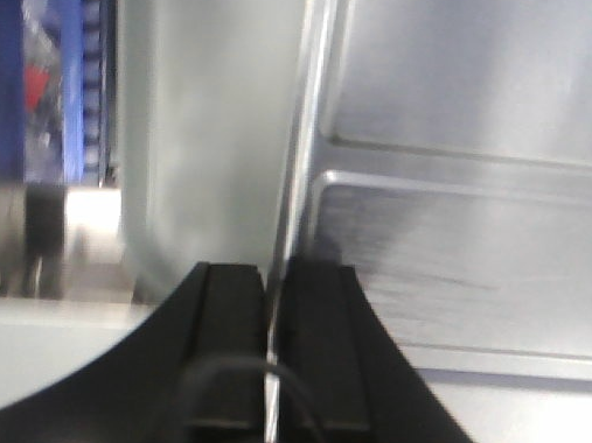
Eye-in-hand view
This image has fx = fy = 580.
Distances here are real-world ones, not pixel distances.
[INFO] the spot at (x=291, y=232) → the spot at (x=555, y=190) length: 5.8 cm.
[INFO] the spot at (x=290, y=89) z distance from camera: 12.6 cm.
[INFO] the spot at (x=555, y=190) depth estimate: 12.8 cm.
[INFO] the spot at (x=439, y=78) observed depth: 11.8 cm.
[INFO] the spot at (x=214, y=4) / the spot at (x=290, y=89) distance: 2.4 cm.
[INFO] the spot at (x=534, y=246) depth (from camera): 13.2 cm.
